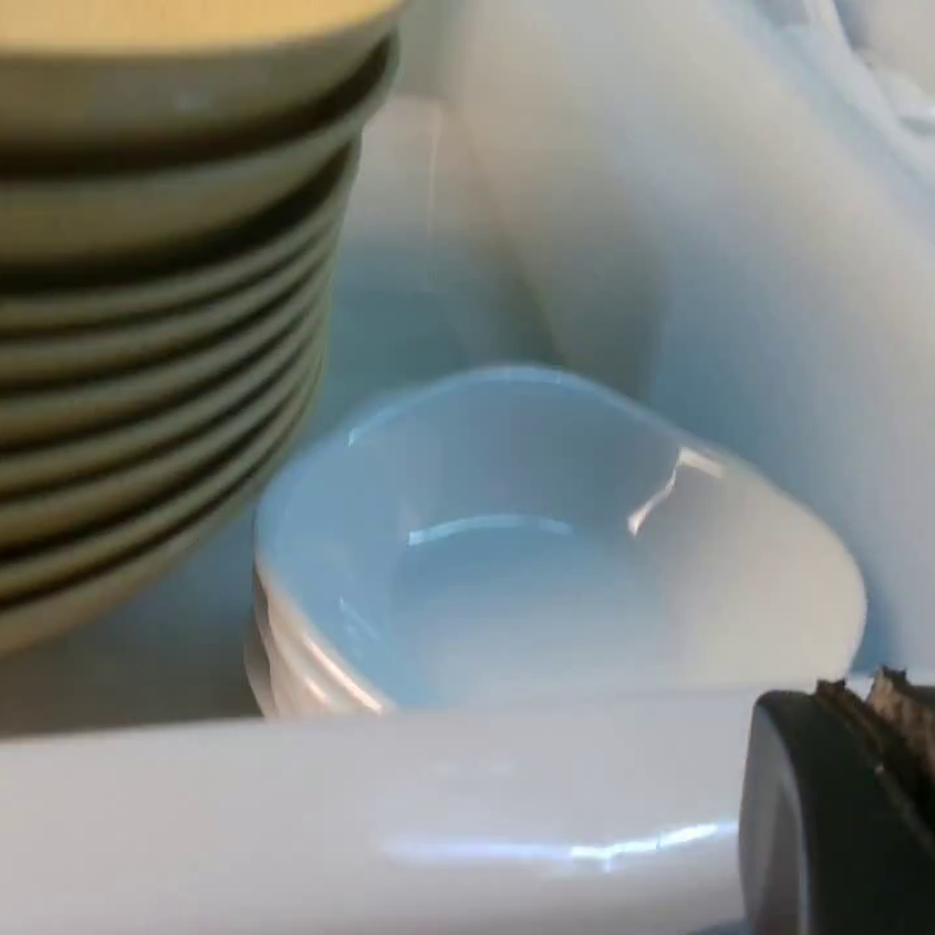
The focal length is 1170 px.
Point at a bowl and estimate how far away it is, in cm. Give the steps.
Location: (525, 553)
Edge pixels: (258, 554), (809, 512)
Size in the image = sqrt((809 - 258)**2 + (554 - 512)**2) = 553 px
True size ~ 13.9 cm
Distance from the camera = focal length * true size / size in the image = 1170 * 13.9 / 553 = 29.4 cm
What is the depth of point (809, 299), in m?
0.313
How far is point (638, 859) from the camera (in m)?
0.153
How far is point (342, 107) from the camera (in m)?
0.211
